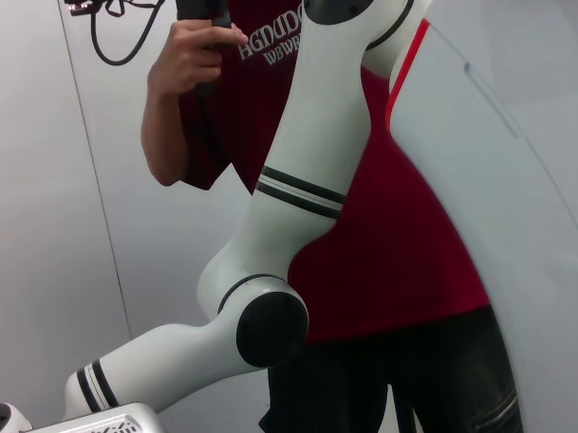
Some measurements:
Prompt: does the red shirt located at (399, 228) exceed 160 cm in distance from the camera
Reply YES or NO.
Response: NO

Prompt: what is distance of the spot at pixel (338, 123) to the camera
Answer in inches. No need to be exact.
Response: about 18 in

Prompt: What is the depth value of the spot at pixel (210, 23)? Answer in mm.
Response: about 711 mm

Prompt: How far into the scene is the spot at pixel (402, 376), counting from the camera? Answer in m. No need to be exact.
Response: about 0.96 m

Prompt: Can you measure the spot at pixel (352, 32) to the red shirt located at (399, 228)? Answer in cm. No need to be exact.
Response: about 44 cm

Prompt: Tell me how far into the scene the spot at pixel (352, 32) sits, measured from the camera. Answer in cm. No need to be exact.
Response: about 45 cm

